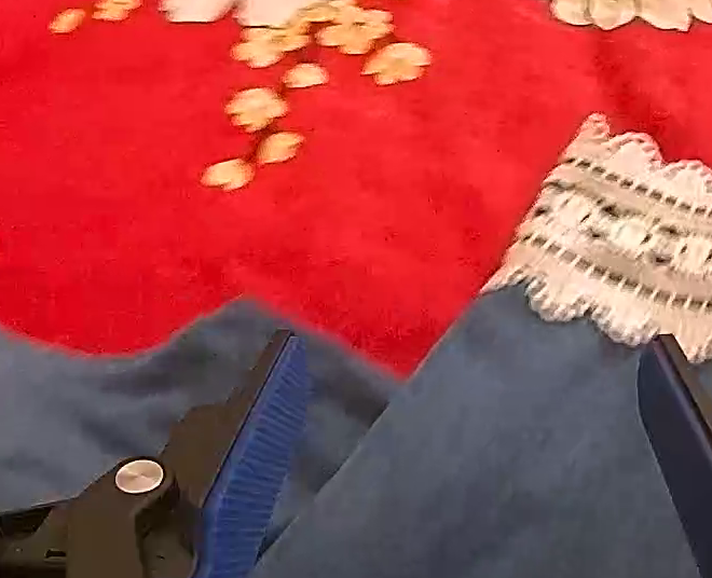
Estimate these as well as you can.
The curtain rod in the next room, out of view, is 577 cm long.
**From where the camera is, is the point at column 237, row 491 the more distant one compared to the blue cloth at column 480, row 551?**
Nope

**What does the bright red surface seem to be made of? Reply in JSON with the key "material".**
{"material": "soft fabric"}

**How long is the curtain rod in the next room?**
577 cm

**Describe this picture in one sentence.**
Two gripper jaws with blue inner pads reach toward a grayish-blue cloth with a cream lacy trim, lying on a bright red fabric with a floral pattern.

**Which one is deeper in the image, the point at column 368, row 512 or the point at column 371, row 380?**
point at column 371, row 380

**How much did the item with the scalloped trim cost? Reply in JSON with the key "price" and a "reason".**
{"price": null, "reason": "The price can't be told from the photo."}

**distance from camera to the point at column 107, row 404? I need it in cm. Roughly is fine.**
18

